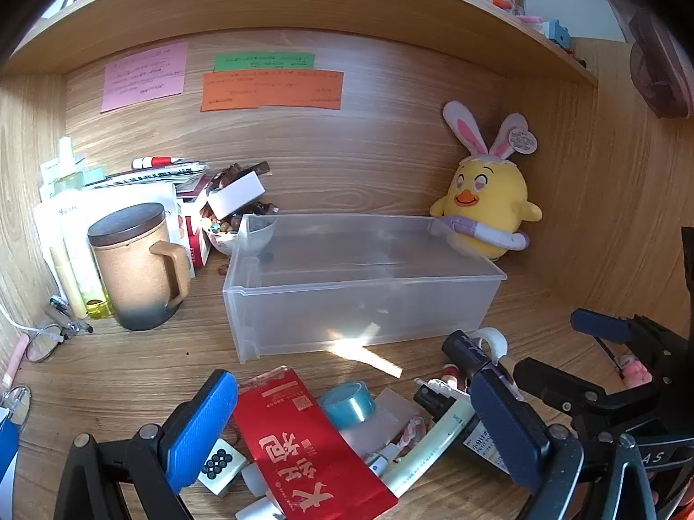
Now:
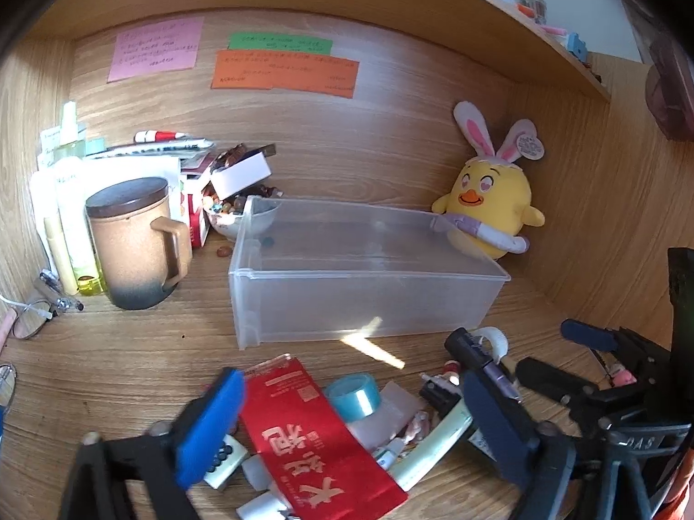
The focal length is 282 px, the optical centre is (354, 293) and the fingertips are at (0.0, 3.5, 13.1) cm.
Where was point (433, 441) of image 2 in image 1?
[425, 446]
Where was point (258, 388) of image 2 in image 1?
[255, 399]
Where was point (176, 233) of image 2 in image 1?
[174, 256]
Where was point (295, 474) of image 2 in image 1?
[288, 480]
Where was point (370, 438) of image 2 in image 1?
[364, 444]
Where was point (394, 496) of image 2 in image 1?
[384, 500]
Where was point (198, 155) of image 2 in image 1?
[192, 178]
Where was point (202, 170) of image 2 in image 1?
[197, 192]
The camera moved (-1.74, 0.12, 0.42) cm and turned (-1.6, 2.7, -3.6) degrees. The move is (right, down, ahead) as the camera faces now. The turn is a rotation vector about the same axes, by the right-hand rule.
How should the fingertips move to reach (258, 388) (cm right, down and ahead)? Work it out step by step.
Match in image 1: (255, 399)
Lens distortion: too large to triangulate
Estimated depth ≈ 16.4 cm
Right of the camera ≈ -6.0 cm
Down from the camera ≈ 6.0 cm
From the fingertips = (right, down, depth) - fingertips = (-6.0, 6.0, 16.4) - (0.0, 3.5, 13.1) = (-6.0, 2.5, 3.3) cm
Between the fingers? no
